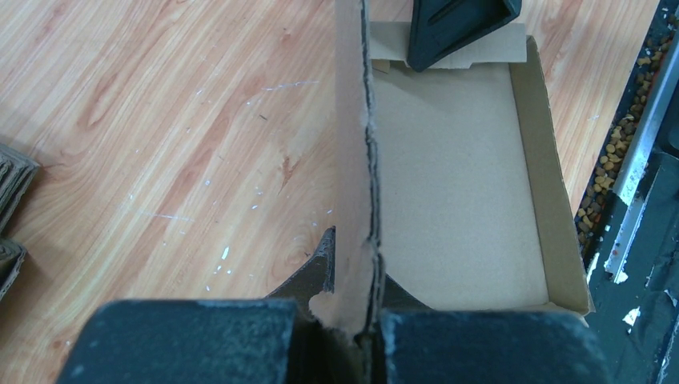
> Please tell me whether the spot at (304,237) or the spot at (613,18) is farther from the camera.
spot at (613,18)
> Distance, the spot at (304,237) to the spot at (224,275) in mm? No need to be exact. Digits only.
61
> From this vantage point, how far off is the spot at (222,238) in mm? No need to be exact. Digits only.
246
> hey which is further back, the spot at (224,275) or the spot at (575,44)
spot at (575,44)
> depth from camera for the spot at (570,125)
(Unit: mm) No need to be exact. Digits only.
265
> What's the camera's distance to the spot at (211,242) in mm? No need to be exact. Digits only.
246
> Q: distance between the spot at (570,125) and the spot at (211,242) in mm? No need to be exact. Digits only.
284
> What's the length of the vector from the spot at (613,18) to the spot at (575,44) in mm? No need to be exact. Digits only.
44
